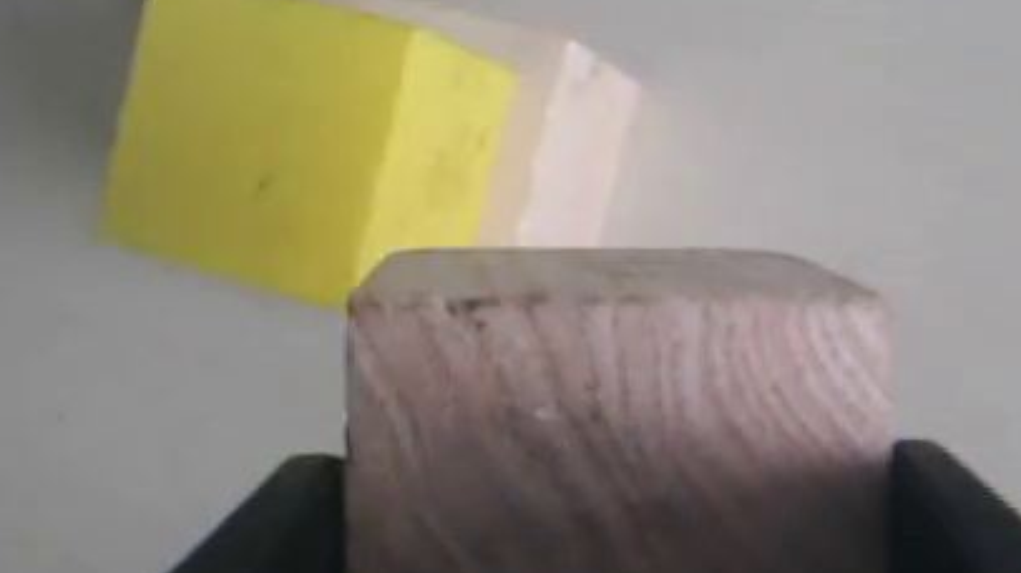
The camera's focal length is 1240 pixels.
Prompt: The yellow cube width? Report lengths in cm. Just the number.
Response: 5.6

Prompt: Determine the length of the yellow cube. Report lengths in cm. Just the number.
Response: 8.2

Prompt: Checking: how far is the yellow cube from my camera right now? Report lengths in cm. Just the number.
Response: 24.4

